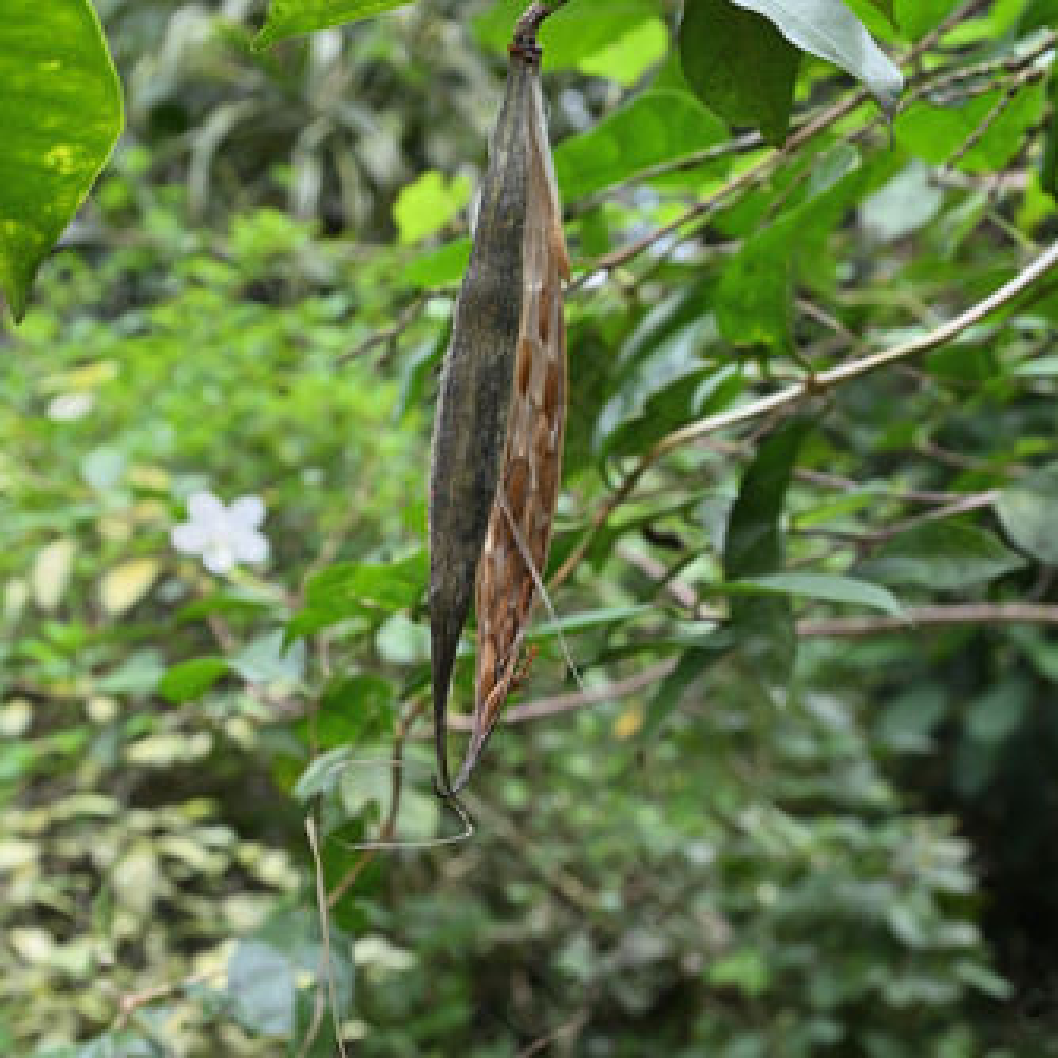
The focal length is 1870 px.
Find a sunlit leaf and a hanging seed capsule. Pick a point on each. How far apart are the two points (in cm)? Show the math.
Sunlit leaf: pixel (818, 590), depth ~ 42.8 cm
Hanging seed capsule: pixel (498, 410), depth ~ 30.5 cm
Offset across the image ~ 8.0 cm
Depth offset = 42.8 - 30.5 = 12.3 cm
Total distance = sqrt(offset across the image**2 + depth offset**2) = sqrt(8.0**2 + 12.3**2) = 14.7 cm
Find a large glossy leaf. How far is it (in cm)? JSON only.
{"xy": [764, 555], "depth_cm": 47.6}
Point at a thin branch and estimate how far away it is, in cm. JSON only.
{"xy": [828, 381], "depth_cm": 46.0}
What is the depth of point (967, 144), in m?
0.476
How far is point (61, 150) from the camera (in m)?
0.327
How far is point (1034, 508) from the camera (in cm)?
51.8
